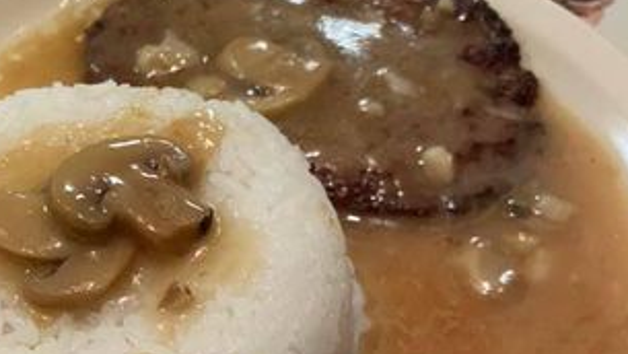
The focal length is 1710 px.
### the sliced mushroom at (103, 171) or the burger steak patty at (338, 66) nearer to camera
the sliced mushroom

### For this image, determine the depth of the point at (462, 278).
39.0 centimeters

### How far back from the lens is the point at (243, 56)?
42.2 centimeters

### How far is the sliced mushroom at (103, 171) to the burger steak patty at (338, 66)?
9.7 centimeters

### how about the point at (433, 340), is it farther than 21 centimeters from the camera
yes

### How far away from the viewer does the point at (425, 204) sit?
39.5 centimeters

